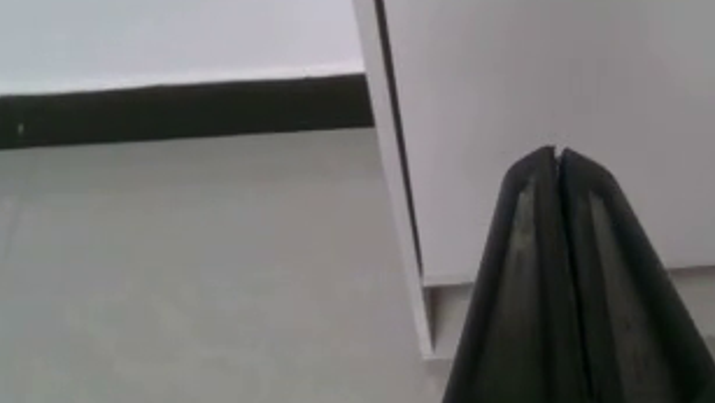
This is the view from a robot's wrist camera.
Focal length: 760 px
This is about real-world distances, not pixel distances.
distance from the point at [289, 40] to the point at [420, 273] ... 301 millimeters
point-to-point distance the point at [299, 12]–the point at [418, 276] ... 297 millimeters
depth reading for the point at [289, 40] ... 735 millimeters
which nearer the point at [299, 12] or the point at [420, 273] ... the point at [420, 273]
distance the point at [157, 373] to the point at [85, 273] ... 131 millimeters
the point at [418, 276] depth value ... 540 millimeters
the point at [157, 373] depth ... 697 millimeters
